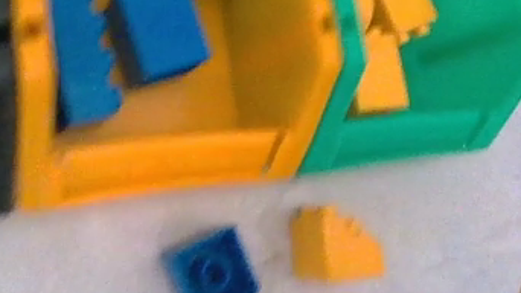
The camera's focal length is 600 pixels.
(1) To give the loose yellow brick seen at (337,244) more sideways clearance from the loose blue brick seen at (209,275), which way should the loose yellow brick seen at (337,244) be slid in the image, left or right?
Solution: Right.
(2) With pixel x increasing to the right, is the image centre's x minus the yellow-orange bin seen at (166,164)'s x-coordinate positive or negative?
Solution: Positive.
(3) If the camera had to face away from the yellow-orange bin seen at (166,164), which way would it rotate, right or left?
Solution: Right.
